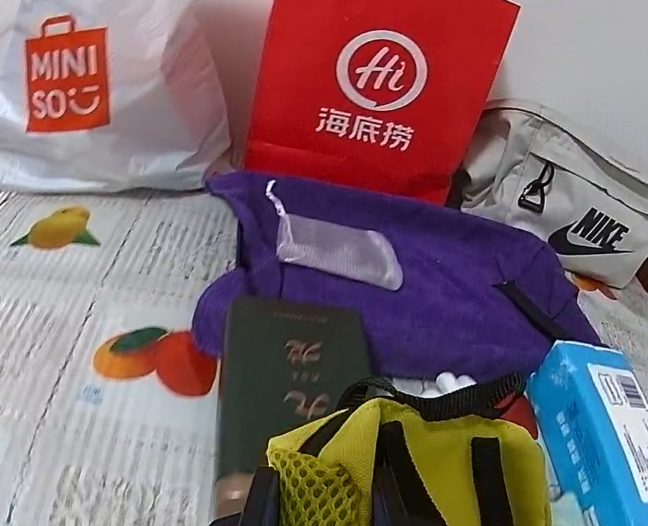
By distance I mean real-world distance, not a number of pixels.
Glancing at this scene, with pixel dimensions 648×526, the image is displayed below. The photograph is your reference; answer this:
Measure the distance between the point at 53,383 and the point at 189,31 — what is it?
0.295 m

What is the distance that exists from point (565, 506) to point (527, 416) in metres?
0.093

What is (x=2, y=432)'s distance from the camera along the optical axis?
20.1 centimetres

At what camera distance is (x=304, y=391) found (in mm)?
208

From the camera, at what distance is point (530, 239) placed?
488mm

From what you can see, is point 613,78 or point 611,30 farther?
point 613,78

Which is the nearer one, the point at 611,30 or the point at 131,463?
the point at 131,463

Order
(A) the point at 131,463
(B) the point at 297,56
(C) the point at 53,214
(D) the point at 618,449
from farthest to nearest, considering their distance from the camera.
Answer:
(B) the point at 297,56, (C) the point at 53,214, (D) the point at 618,449, (A) the point at 131,463

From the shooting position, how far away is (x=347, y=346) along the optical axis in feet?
0.785

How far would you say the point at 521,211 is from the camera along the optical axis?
498 millimetres

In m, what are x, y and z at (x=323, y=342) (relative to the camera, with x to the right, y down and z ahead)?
(0.000, 0.042, 0.236)

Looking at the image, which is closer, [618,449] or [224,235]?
[618,449]

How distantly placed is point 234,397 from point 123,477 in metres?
0.085

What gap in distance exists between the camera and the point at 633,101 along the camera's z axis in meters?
0.551

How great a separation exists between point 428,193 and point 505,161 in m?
0.104

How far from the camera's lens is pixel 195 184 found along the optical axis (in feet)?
1.422

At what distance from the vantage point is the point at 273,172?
48.0 cm

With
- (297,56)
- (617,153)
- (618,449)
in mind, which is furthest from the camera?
(617,153)

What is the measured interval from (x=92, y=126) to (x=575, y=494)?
0.472m

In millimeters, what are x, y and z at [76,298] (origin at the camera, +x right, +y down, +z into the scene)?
(-183, 18, 299)

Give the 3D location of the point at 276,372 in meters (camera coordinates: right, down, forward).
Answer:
(-0.023, 0.053, 0.213)

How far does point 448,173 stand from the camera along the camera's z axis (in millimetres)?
482

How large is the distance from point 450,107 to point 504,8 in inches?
4.96
